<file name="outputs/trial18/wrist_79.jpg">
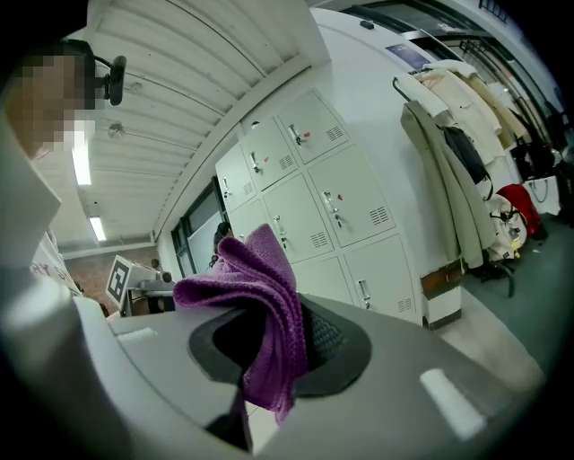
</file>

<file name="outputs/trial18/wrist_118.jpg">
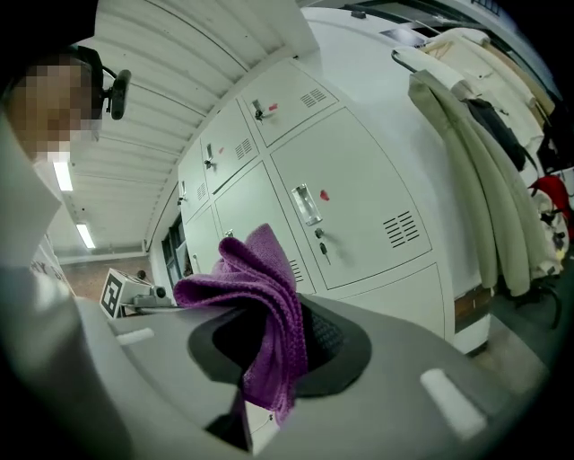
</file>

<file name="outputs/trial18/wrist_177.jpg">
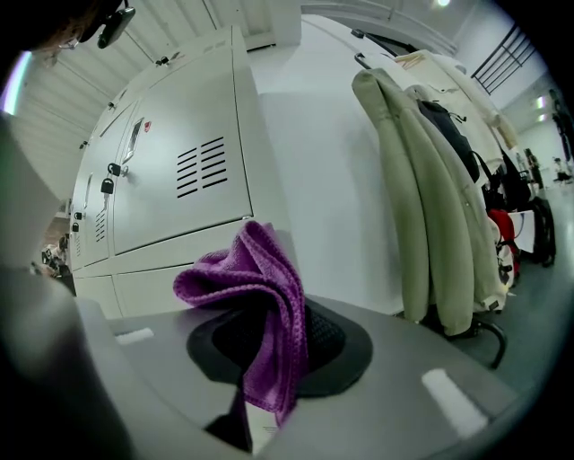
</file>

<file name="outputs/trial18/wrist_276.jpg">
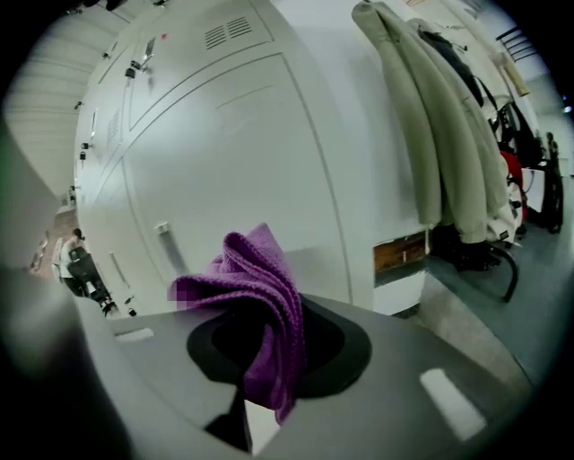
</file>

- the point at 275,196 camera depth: 130 millimeters
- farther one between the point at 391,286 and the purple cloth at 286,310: The point at 391,286
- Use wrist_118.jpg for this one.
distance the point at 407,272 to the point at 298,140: 439 millimeters
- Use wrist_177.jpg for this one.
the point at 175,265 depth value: 124 millimeters
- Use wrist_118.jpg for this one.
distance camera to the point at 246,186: 437 millimeters
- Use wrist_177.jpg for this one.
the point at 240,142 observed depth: 130 millimeters
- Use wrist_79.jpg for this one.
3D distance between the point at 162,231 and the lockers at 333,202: 4546 millimeters
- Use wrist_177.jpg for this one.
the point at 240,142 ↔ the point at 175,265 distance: 154 millimeters
